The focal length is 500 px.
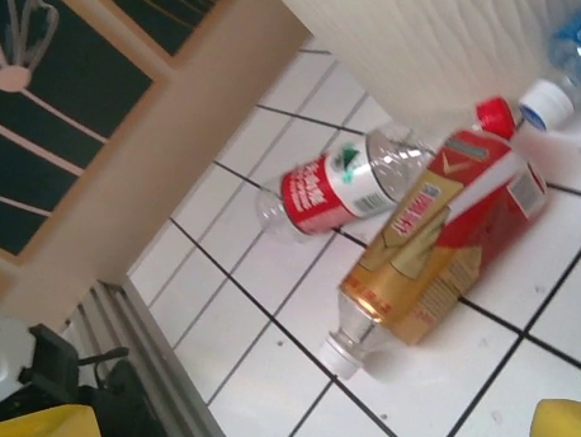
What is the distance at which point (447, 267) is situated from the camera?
306 millimetres

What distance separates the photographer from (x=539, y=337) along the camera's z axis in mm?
290

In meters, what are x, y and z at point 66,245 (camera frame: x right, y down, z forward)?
(-0.318, 0.039, 0.715)

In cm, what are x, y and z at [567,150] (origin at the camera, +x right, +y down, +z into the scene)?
(19.5, -4.8, 34.8)

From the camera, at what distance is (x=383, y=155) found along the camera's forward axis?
385mm

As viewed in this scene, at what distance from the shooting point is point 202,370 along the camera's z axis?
1.562 ft

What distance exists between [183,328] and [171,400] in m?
0.081

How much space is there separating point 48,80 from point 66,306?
318mm

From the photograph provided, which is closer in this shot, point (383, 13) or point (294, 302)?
point (383, 13)

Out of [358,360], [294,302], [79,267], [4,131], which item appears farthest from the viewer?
[79,267]

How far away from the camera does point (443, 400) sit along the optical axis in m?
0.306

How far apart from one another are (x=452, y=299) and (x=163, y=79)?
550 millimetres

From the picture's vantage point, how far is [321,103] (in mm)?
605

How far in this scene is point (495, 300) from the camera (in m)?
0.321

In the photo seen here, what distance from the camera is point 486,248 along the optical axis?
12.37 inches

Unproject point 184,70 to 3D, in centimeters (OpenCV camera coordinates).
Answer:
(-15.1, -21.1, 73.1)

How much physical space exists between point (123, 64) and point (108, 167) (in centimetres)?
14.1

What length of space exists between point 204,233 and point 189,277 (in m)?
0.061

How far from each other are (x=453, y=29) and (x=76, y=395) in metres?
0.413

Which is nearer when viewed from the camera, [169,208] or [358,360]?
[358,360]

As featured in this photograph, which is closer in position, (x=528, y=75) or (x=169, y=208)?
(x=528, y=75)

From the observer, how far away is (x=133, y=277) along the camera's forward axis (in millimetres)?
680

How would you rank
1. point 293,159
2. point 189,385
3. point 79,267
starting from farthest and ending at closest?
point 79,267
point 293,159
point 189,385
